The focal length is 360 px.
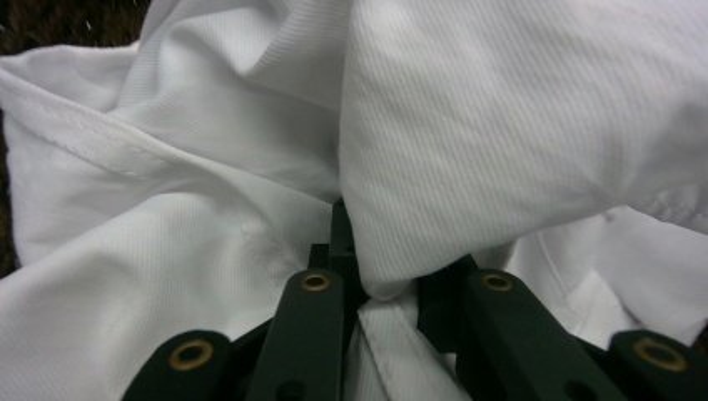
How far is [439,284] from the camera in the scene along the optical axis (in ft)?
0.244
